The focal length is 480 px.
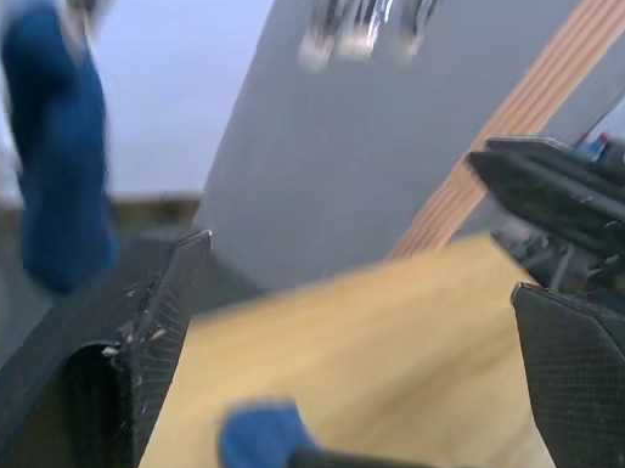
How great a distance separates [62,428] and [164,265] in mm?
27

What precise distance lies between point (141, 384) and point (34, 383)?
13 millimetres

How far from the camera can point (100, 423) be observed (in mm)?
67

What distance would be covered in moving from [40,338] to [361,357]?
1.197 feet

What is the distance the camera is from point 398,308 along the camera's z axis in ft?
1.537

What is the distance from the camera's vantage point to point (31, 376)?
0.195 ft

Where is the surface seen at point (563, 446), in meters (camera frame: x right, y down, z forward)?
(0.044, 0.037, 0.081)

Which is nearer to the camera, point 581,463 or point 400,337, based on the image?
point 581,463

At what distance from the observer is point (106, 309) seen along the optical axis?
0.220ft

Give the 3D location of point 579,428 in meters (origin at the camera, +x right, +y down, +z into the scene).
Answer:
(0.045, 0.033, 0.077)

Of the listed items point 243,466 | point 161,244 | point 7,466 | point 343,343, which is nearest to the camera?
point 7,466

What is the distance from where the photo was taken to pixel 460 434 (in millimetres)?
365

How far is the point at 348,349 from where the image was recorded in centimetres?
41.1

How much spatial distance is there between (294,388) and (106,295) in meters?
0.318

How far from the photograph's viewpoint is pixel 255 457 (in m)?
0.309

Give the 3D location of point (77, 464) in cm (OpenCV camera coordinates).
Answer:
(-3.2, 3.1, 6.5)

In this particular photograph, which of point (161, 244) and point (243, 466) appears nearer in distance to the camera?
point (161, 244)

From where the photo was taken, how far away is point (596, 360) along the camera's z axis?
0.075m

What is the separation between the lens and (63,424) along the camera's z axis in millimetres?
61

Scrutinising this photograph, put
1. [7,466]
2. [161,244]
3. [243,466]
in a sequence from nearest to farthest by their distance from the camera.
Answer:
[7,466], [161,244], [243,466]

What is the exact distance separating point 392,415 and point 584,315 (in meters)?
0.314
